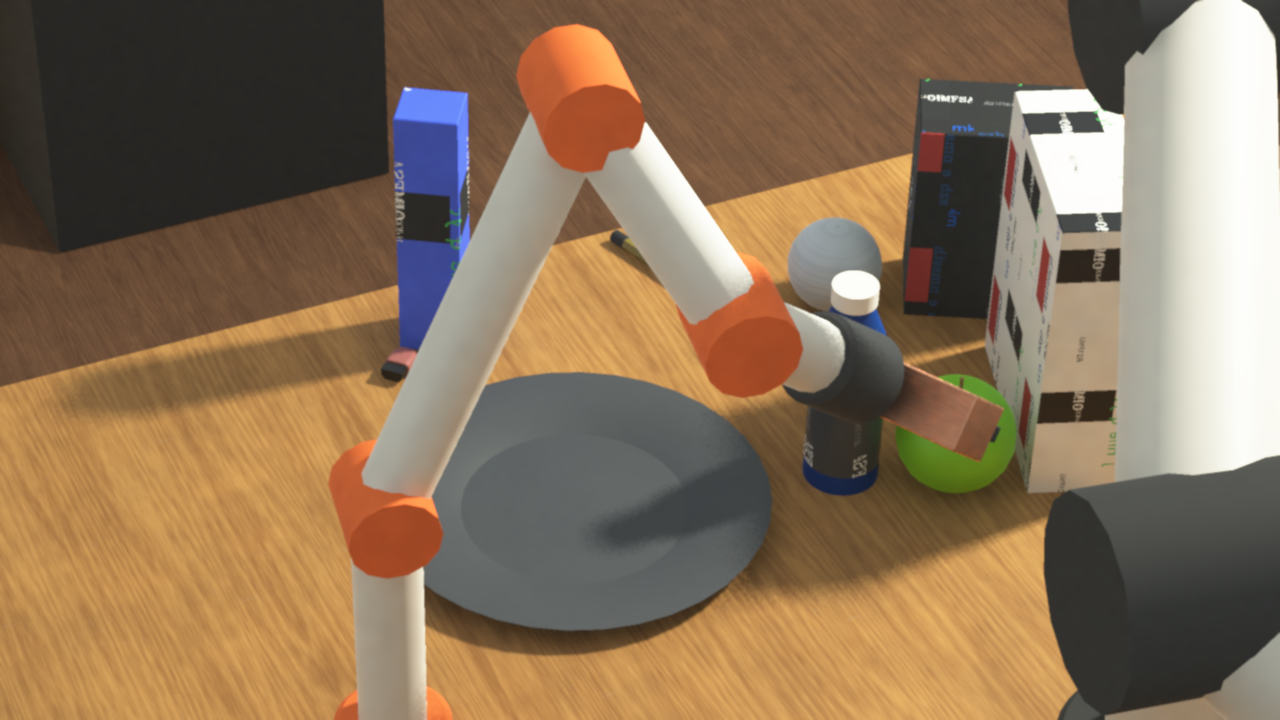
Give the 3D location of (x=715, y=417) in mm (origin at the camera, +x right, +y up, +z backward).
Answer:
(51, -39, -2051)

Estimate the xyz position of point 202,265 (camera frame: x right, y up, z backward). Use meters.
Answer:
(-0.517, 0.112, -3.618)

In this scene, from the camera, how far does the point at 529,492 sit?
6.566 feet

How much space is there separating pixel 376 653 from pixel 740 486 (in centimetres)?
35.0

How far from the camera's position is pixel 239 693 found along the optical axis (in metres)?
1.854

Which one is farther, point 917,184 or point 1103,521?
point 917,184

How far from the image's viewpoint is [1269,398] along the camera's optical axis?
4.555 ft

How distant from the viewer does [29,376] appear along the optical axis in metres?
3.446

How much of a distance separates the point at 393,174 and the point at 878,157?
0.605m

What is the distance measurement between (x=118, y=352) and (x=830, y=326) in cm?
196.2

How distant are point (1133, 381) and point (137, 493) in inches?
32.12

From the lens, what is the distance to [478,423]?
6.709ft

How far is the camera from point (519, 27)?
4.050 metres

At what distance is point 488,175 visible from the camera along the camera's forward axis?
3779 millimetres

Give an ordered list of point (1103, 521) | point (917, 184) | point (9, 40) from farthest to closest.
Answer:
1. point (9, 40)
2. point (917, 184)
3. point (1103, 521)

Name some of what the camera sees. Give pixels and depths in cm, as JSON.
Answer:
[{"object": "ball", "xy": [830, 258], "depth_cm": 212.5}, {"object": "box", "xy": [429, 203], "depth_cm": 204.5}]

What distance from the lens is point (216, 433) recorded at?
2.047 metres

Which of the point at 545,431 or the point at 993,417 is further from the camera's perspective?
the point at 545,431
